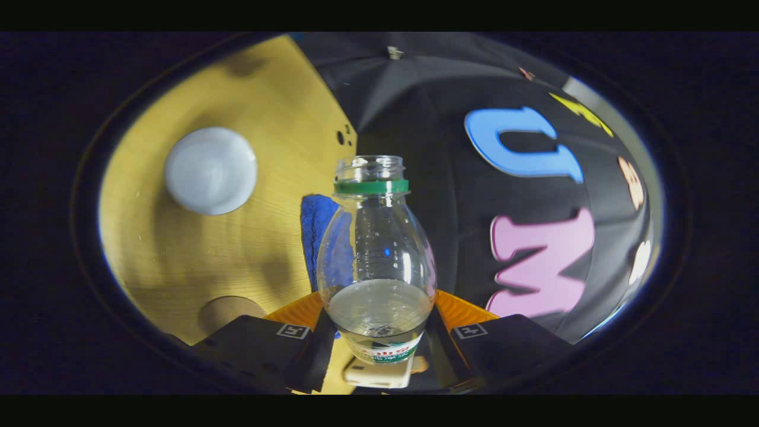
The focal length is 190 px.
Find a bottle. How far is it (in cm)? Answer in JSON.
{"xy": [375, 261], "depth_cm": 8.4}
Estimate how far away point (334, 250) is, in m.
0.088
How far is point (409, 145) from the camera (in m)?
0.466
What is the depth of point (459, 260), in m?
0.362
